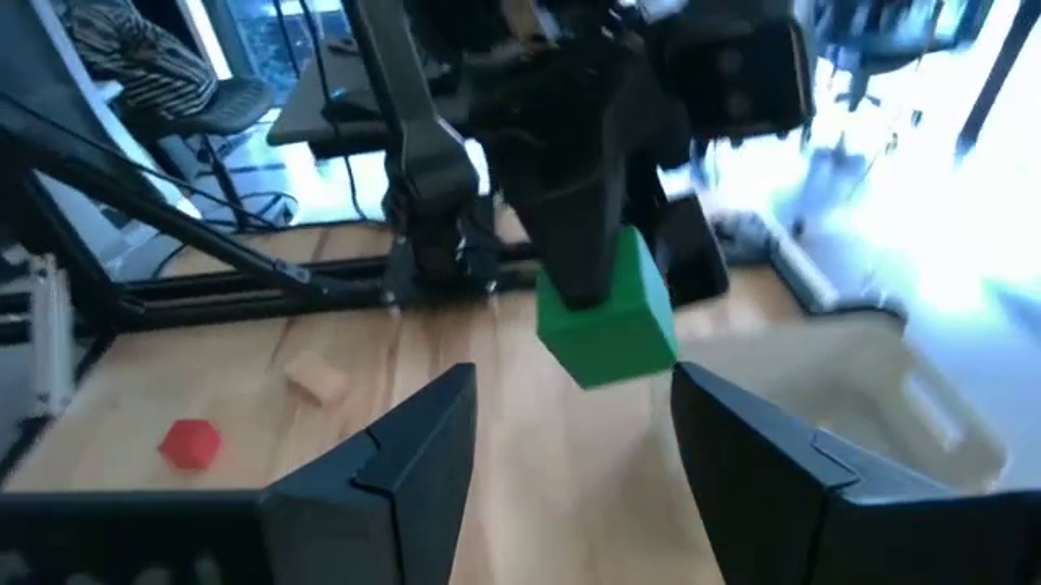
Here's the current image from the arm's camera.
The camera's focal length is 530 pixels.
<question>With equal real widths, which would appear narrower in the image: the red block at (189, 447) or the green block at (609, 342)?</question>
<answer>The red block.</answer>
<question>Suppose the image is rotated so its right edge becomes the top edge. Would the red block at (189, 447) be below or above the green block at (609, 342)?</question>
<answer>Below.</answer>
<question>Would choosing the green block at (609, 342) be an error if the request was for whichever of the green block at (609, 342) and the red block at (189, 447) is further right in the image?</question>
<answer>No.</answer>
